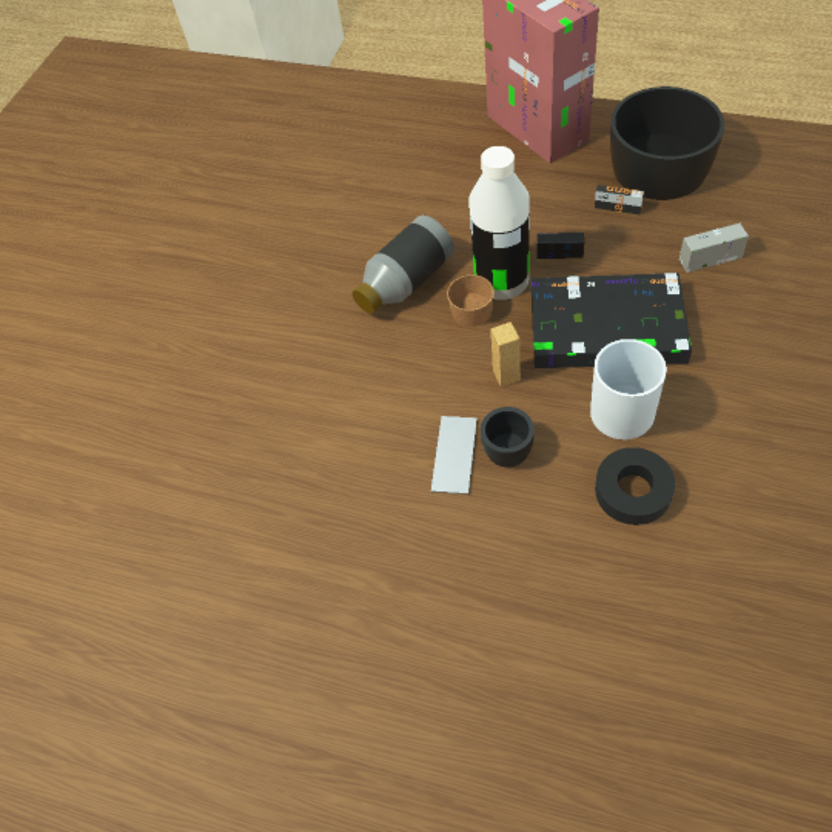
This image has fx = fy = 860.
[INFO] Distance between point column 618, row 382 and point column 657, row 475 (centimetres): 11.1
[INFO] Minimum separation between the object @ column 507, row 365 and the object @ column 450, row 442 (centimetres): 4.5
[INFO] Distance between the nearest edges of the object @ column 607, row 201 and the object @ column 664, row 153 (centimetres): 1.3
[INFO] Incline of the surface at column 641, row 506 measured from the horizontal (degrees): 1
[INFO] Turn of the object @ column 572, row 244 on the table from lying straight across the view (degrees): 5
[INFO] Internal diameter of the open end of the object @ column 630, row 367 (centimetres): 5.8
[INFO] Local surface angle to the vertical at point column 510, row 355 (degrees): 0
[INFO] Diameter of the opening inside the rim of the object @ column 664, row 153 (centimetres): 11.4
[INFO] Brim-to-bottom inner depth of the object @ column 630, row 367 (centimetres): 6.7
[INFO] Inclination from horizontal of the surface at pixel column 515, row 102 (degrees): 90
